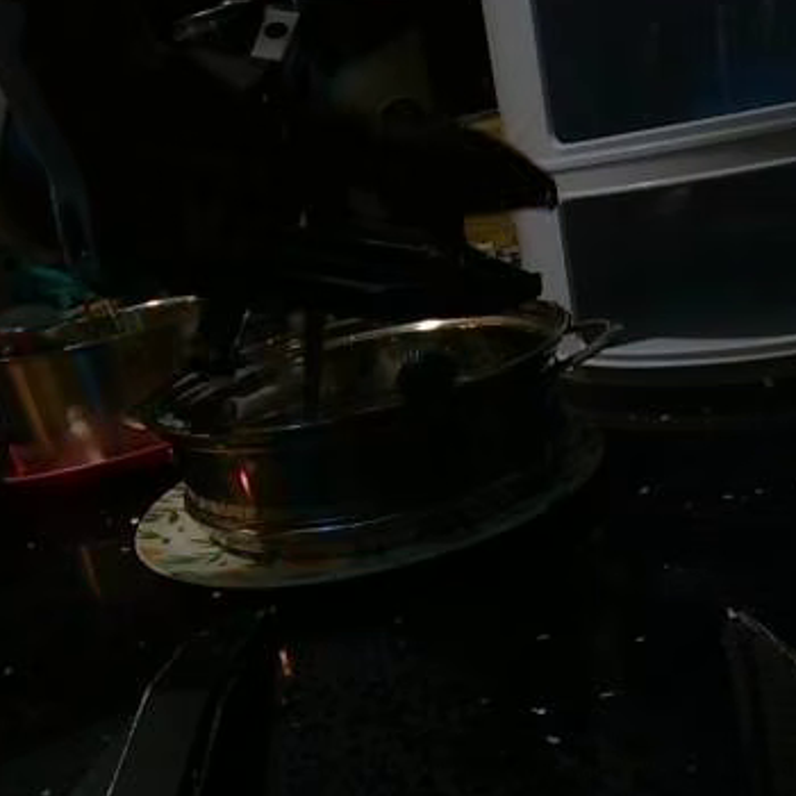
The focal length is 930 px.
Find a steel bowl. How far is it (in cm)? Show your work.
Position in the image: (67, 394)
Opposite edges: (82, 315), (129, 434)
Span in pixels = sqrt((129 - 82)^2 + (434 - 315)^2) = 128 px
Real span ≈ 6.5 cm
Distance from the camera = focal length * real span / span in pixels = 930 * 6.5 / 128 = 47.2 cm
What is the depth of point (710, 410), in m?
0.423
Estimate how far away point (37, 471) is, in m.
0.481
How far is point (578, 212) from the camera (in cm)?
47.1
